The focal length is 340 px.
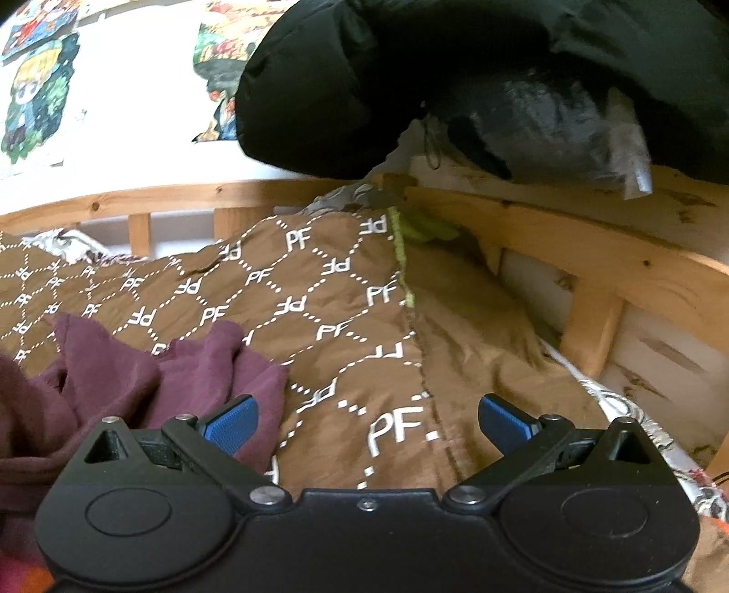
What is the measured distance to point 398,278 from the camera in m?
0.373

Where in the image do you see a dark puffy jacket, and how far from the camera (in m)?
(455, 68), 0.265 m

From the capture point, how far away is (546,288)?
12.96 inches

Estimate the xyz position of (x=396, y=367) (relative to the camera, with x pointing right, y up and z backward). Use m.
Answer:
(0.020, -0.039, -0.250)

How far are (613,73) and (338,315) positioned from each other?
0.331 metres

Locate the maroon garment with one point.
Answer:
(136, 388)

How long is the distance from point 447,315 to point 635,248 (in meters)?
0.185

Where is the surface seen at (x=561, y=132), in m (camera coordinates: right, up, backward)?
(0.139, 0.131, -0.192)

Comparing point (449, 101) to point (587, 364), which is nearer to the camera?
point (587, 364)

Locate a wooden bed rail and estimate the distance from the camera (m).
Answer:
[569,255], 0.279 m

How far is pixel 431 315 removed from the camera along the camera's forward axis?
1.059ft

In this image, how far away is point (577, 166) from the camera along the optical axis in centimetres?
19.7

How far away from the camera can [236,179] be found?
0.638m

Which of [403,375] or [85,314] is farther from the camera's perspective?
[85,314]

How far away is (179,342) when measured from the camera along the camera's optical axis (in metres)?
0.322

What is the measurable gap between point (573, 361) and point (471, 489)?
281 millimetres

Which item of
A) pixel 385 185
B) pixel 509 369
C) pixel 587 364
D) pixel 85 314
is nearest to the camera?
pixel 509 369

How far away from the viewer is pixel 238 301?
15.28 inches

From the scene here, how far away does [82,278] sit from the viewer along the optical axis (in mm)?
426

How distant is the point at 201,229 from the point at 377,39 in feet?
1.657
